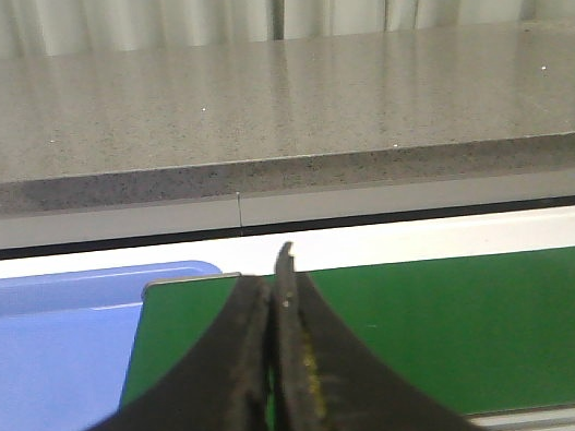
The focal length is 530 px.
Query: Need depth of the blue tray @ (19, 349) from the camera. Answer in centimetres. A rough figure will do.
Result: around 47 cm
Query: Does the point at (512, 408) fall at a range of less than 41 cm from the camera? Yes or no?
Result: yes
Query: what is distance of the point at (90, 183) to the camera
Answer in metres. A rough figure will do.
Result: around 0.56 m
